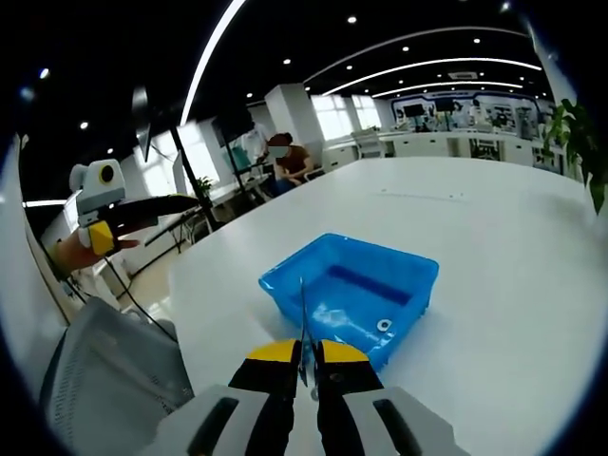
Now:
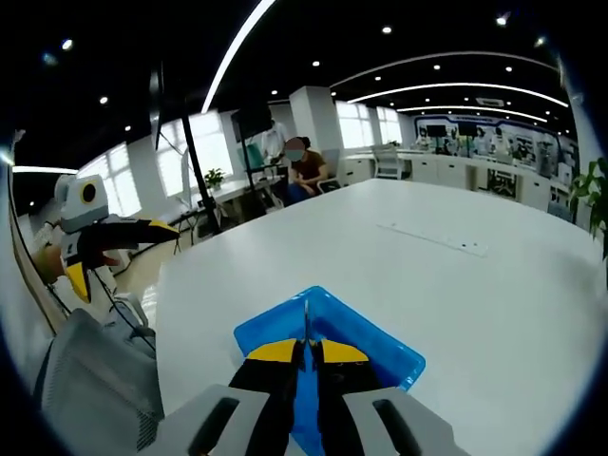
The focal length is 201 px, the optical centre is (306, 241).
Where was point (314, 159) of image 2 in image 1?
[298, 152]
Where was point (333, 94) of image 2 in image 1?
[308, 89]
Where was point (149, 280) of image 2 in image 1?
[152, 298]
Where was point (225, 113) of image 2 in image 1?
[204, 122]
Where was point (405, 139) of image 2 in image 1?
[384, 123]
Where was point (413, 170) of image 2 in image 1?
[396, 150]
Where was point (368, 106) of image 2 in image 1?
[343, 96]
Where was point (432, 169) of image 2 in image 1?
[414, 147]
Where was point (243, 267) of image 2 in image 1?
[250, 246]
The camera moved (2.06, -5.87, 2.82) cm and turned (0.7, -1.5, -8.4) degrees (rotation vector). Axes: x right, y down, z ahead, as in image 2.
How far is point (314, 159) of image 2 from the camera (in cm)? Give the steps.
Match in image 1: (298, 152)
Lens distortion: too large to triangulate
Estimated depth ~ 199.0 cm
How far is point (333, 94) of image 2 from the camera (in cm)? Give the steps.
Match in image 1: (308, 89)
Lens distortion: too large to triangulate
Estimated depth ~ 384.7 cm
